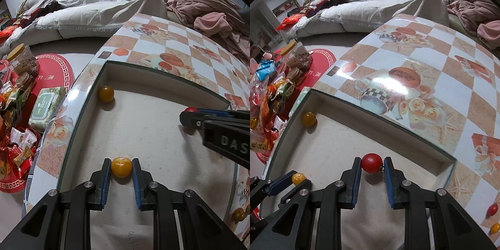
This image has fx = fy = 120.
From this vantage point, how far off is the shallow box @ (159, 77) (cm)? It's about 15.0 centimetres away.
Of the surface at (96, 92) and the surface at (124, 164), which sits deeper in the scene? It would be the surface at (96, 92).
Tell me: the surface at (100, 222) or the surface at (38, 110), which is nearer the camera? The surface at (100, 222).
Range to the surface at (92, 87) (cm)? 12.7 centimetres, roughly.
